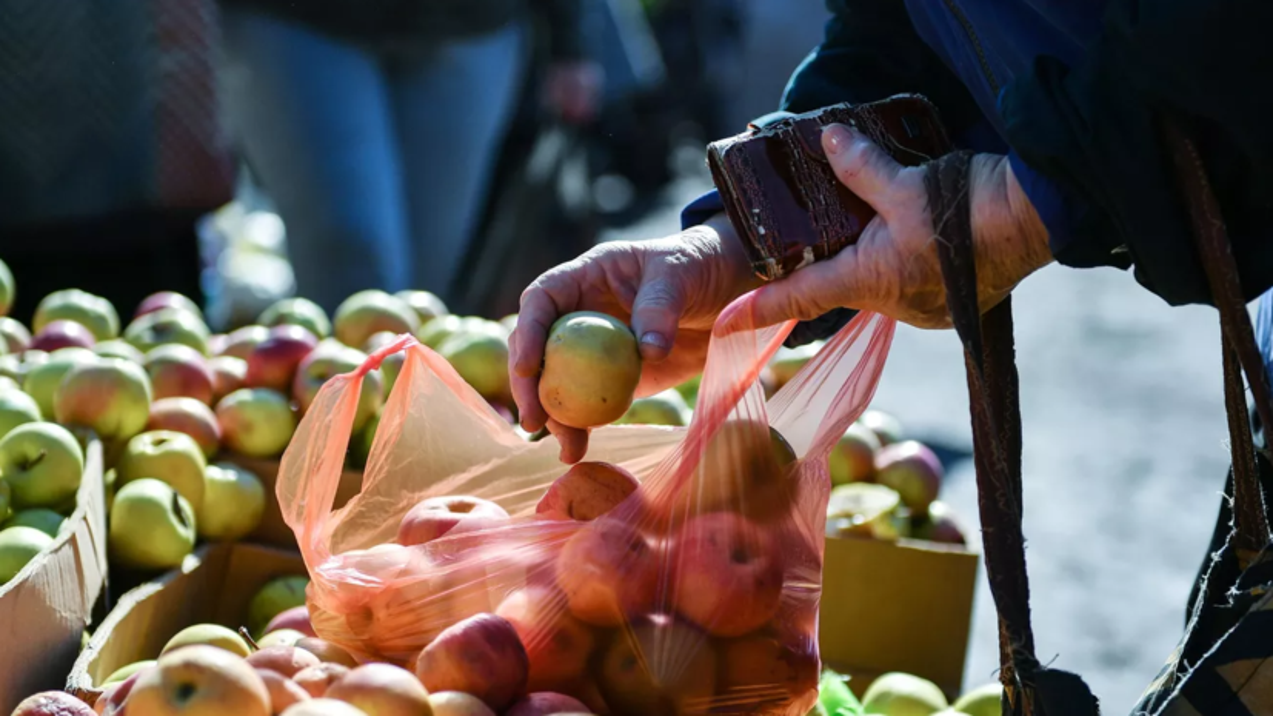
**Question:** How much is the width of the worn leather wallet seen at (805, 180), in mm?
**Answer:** 85 mm

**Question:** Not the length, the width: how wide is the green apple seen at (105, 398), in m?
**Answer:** 0.077 m

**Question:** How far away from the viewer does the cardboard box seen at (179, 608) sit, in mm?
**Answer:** 1395 mm

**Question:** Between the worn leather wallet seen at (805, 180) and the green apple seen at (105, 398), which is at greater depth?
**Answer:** The green apple

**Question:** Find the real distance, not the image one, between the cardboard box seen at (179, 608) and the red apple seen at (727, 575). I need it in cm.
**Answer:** 47.1 cm

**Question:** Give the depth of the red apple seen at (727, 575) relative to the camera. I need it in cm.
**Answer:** 112.8 cm

